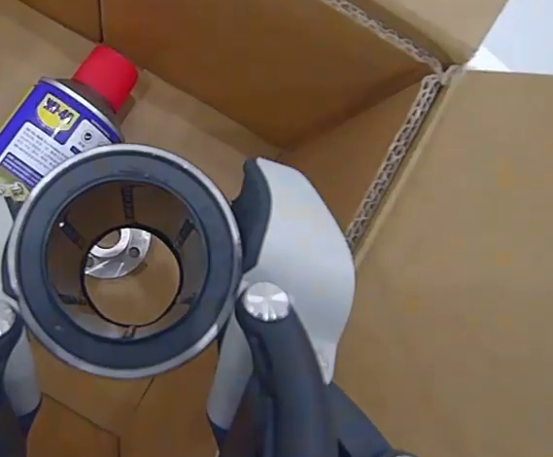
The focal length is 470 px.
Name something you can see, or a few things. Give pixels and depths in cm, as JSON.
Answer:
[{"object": "hollow metal cylinder", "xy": [39, 254], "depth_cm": 9.2}]

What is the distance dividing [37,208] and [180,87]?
22.1cm

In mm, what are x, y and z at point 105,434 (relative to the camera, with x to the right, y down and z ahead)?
(-106, 131, 278)

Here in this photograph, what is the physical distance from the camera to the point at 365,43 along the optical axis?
7.00 inches

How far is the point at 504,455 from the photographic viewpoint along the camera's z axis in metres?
0.131

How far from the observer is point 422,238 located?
0.170 meters

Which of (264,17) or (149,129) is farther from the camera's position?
(149,129)

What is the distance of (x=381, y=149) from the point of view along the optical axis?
0.625 feet

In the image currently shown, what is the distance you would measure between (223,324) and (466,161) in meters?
0.113

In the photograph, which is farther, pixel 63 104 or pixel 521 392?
pixel 63 104

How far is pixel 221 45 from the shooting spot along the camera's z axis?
0.221 metres

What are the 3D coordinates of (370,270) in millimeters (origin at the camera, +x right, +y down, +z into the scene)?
(30, 15, 173)

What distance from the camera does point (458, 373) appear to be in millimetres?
145

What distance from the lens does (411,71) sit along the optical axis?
0.603ft

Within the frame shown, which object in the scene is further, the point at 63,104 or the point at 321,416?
the point at 63,104

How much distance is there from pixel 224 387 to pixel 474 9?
15.6cm

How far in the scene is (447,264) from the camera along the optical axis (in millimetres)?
161

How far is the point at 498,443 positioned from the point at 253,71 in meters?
0.175
